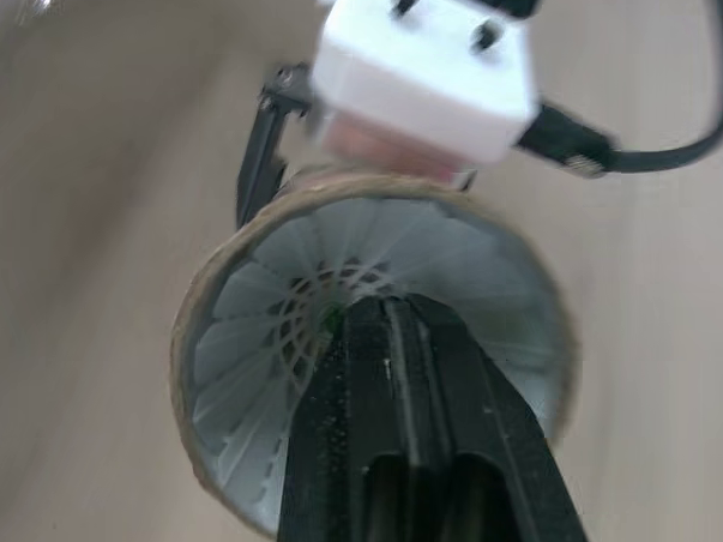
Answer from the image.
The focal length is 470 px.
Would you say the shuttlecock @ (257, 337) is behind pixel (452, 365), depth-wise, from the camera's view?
yep

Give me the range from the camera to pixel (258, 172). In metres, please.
approx. 0.14 m

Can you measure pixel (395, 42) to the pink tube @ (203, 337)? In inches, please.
approx. 3 in

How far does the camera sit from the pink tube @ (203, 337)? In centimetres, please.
approx. 9 cm

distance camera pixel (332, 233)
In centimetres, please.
approx. 9 cm

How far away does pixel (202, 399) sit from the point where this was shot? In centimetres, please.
approx. 9 cm

